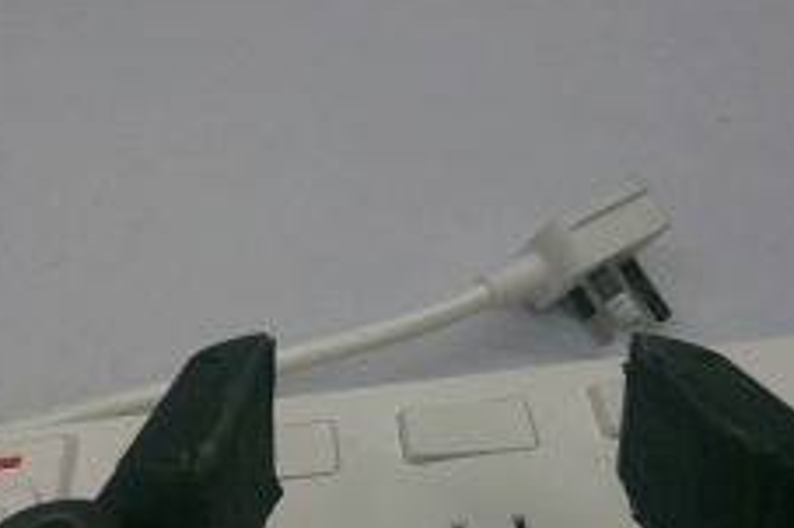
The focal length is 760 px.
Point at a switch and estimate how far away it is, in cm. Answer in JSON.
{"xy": [466, 428], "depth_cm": 17.0}
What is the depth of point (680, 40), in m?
0.321
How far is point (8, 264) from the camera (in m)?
0.248
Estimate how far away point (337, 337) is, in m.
0.195
